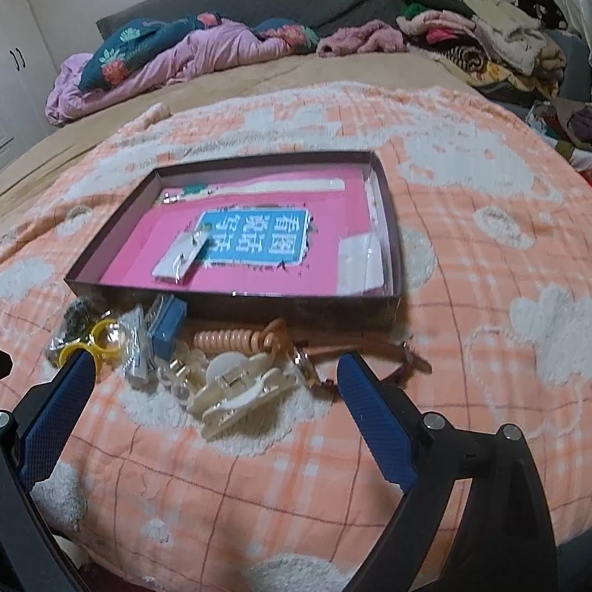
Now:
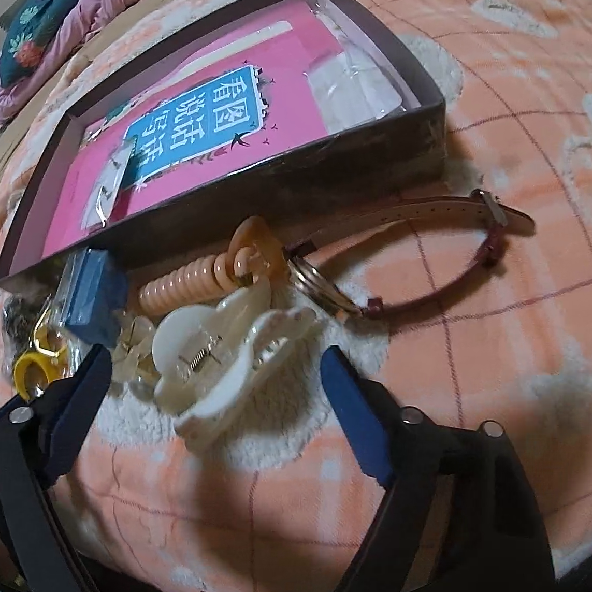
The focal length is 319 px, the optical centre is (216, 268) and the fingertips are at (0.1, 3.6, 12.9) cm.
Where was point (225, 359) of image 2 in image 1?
[247, 384]
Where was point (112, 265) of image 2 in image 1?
[186, 313]
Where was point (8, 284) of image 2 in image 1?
[79, 286]
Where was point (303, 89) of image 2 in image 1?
[333, 250]
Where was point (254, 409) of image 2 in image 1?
[245, 421]
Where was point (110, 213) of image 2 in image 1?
[183, 275]
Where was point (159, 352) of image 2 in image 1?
[210, 371]
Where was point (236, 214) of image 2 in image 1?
[269, 312]
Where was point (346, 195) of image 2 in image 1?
[334, 323]
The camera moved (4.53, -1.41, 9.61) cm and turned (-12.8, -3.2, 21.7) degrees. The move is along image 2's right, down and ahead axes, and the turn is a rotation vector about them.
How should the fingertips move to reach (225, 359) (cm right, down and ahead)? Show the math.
Match in image 1: (247, 384)
Lens distortion: too large to triangulate
Estimated depth ≈ 10.0 cm
Right of the camera = (x - centre x) · depth / focal length = (225 - 216) · 10.0 / 319 = 0.3 cm
Down from the camera = (y - centre y) · depth / focal length = (359 - 268) · 10.0 / 319 = 2.9 cm
Offset = (right, down, depth) - fingertips = (0.3, 2.9, 10.0) - (0.1, 3.6, 12.9) = (0.2, -0.7, -2.9) cm
Is that point where the fingertips would close? maybe
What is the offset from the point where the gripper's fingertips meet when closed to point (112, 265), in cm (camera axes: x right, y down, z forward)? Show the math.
Match in image 1: (186, 313)
Lens distortion: small
Without the rotation = (186, 313) rotated by (12.8, 3.2, -21.7) degrees = (209, 248)
Shift in x = 209 - 112 = 97 px
Pixels from centre = 209 - 216 = -7 px
Depth = (focal length · move right - pixels from centre · move ahead) / shift = (319 · 4.53 - (-7) · 9.61) / 97 = (1445.07 - (-67.27)) / 97 = 1512.34 / 97 = 15.6 cm
Right of the camera ≈ -5.3 cm
Down from the camera ≈ -0.1 cm
Offset = (right, down, depth) - fingertips = (-5.3, -0.1, 15.6) - (0.1, 3.6, 12.9) = (-5.4, -3.7, 2.7) cm
Is that point where the fingertips would close? no
